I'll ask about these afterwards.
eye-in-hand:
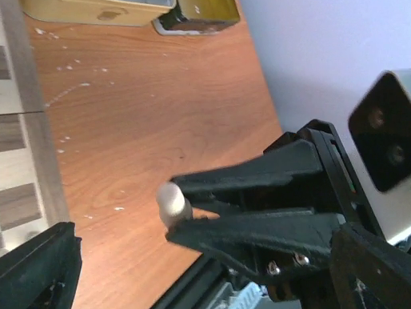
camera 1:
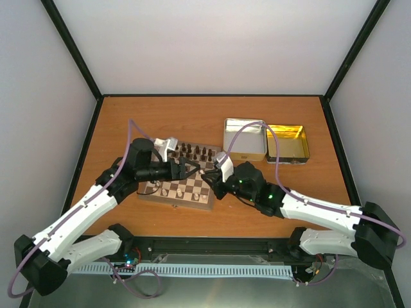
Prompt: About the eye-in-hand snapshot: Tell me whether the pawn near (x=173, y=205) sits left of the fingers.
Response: Yes.

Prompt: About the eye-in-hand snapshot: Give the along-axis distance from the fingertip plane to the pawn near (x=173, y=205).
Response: ~4 cm.

